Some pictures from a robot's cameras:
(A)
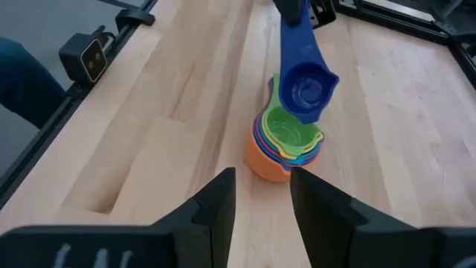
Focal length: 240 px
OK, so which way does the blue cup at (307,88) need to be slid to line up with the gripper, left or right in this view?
left

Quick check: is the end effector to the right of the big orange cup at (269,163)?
Nope.

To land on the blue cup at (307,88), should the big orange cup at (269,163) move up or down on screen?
up

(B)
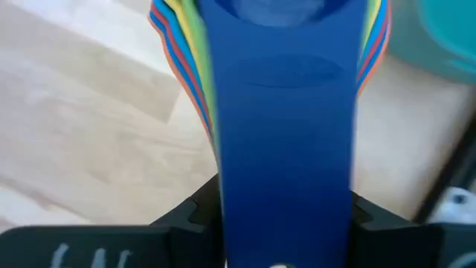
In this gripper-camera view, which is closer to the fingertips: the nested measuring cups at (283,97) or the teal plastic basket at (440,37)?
nested measuring cups

